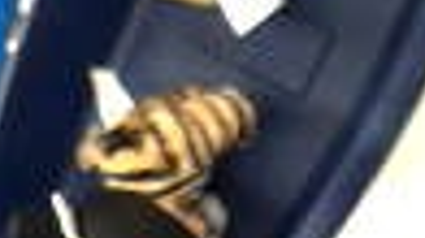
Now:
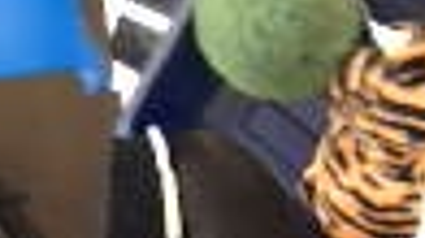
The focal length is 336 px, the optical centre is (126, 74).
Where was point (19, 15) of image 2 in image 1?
out of view
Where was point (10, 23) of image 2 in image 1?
out of view
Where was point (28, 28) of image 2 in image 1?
out of view
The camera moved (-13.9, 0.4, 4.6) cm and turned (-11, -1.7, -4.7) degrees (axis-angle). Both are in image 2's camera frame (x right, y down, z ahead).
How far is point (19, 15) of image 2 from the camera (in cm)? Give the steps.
Same point in image 1: out of view, so can't triangulate
Depth ≈ 61.9 cm
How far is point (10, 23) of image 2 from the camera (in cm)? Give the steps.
Same point in image 1: out of view, so can't triangulate
Depth ≈ 62.1 cm
